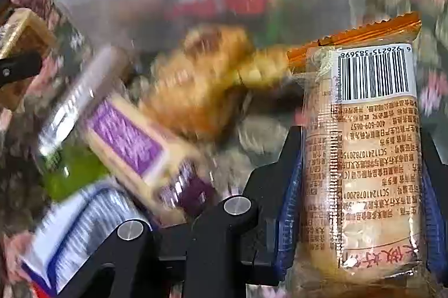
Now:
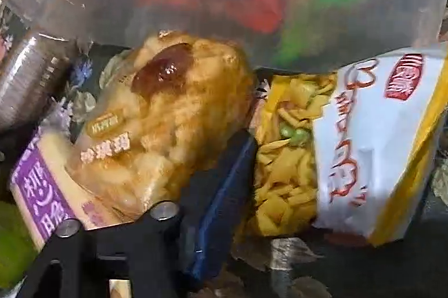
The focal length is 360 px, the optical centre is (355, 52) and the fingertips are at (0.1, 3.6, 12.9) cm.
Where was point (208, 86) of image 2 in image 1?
[230, 47]
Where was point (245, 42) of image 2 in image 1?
[247, 29]
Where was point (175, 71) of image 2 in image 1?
[210, 43]
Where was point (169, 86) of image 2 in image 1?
[207, 50]
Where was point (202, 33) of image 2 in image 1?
[221, 25]
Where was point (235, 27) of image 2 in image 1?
[238, 21]
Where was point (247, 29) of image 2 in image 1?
[245, 21]
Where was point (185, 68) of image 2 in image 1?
[216, 39]
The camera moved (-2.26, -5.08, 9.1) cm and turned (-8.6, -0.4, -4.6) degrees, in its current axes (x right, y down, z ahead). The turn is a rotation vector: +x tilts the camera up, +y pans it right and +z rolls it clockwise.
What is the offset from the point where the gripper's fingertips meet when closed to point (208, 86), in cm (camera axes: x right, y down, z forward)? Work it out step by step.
In image 1: (230, 47)
Lens distortion: significant, but it mostly cancels in the depth
Without the rotation = (230, 47) rotated by (8.6, 0.4, 4.6) degrees = (234, -18)
Shift in y = -18 - 86 = -104 px
Pixels from centre = -18 - 52 = -70 px
Depth = (focal length * move down - pixels from centre * move ahead) / shift = (360 * (-5.08) - (-70) * 9.1) / (-104) = (-1828.8 - (-637)) / (-104) = -1191.8 / (-104) = 11.5 cm
Right of the camera: about -5.0 cm
Down from the camera: about 1.1 cm
Offset = (right, down, depth) - fingertips = (-5.0, 1.1, 11.5) - (0.1, 3.6, 12.9) = (-5.1, -2.5, -1.4) cm
Would closing now pinch that exact spot? no
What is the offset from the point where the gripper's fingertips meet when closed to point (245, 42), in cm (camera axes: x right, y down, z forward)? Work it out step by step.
In image 1: (247, 29)
Lens distortion: small
Without the rotation = (247, 29) rotated by (8.6, 0.4, 4.6) degrees = (252, -35)
Shift in y = -35 - 42 = -77 px
Pixels from centre = -35 - 52 = -87 px
Depth = (focal length * move down - pixels from centre * move ahead) / shift = (360 * (-5.08) - (-87) * 9.1) / (-77) = (-1828.8 - (-791.7)) / (-77) = -1037.1 / (-77) = 13.5 cm
Right of the camera = (x - centre x) * depth / focal length = (245 - 355) * 13.5 / 360 = -4.1 cm
Down from the camera = (y - centre y) * depth / focal length = (42 - 52) * 13.5 / 360 = -0.4 cm
Offset = (right, down, depth) - fingertips = (-4.1, -0.4, 13.5) - (0.1, 3.6, 12.9) = (-4.2, -4.0, 0.6) cm
Would closing now pinch that exact spot? no
